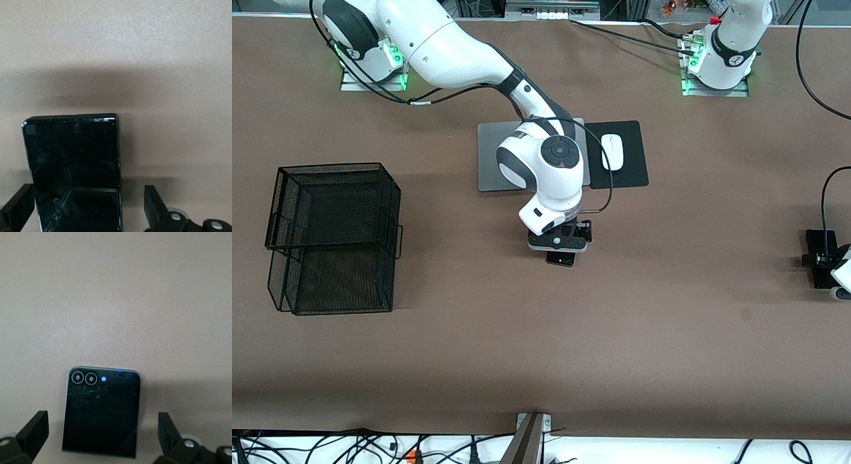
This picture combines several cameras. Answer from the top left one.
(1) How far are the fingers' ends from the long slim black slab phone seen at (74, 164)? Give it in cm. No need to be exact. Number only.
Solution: 4
